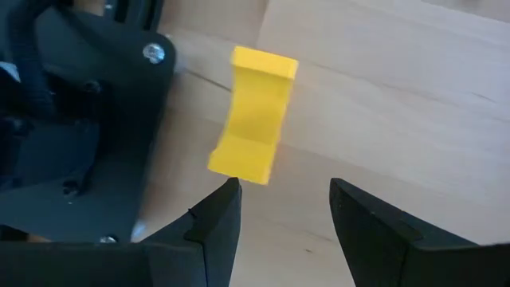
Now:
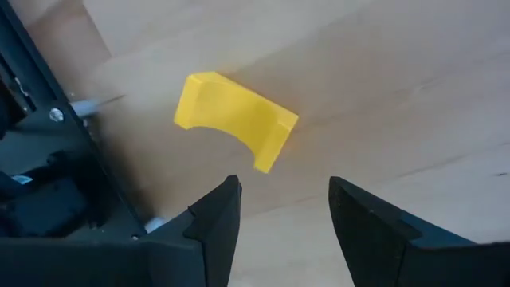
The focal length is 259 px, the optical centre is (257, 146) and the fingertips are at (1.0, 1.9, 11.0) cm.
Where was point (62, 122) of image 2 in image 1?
[152, 64]
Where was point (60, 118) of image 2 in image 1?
[154, 59]
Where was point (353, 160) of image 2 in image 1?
out of view
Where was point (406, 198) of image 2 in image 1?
out of view
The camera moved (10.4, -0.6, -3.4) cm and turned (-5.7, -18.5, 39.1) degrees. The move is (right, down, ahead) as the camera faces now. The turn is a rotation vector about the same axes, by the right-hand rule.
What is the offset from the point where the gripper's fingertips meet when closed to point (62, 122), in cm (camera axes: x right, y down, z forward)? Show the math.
Match in image 1: (152, 64)
Lens distortion: small
Without the rotation = (152, 64) rotated by (5.7, 18.5, -39.1) degrees = (201, 99)
Disparity in x = 201 - 62 = 139 px
Pixels from centre = 201 - 257 = -56 px
Depth = (focal length * move right - pixels from centre * move ahead) / disparity = (259 * 10.4 - (-56) * (-3.4)) / 139 = (2693.6 - 190.4) / 139 = 2503.2 / 139 = 18.0 cm
Right of the camera ~ -13.7 cm
Down from the camera ~ -1.7 cm
From the fingertips = (right, down, depth) - fingertips = (-13.7, -1.7, 18.0) - (1.0, 1.9, 11.0) = (-14.7, -3.6, 7.0) cm
Would the fingertips close on that exact spot? no
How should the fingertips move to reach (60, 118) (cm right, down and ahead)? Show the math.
Match in image 1: (154, 59)
Lens distortion: small
Without the rotation = (154, 59) rotated by (5.7, 18.5, -39.1) degrees = (199, 94)
Disparity in x = 199 - 60 = 139 px
Pixels from centre = 199 - 257 = -58 px
Depth = (focal length * move right - pixels from centre * move ahead) / disparity = (259 * 10.4 - (-58) * (-3.4)) / 139 = (2693.6 - 197.2) / 139 = 2496.4 / 139 = 18.0 cm
Right of the camera ~ -13.9 cm
Down from the camera ~ -1.9 cm
From the fingertips = (right, down, depth) - fingertips = (-13.9, -1.9, 18.0) - (1.0, 1.9, 11.0) = (-14.9, -3.8, 7.0) cm
Would the fingertips close on that exact spot? no
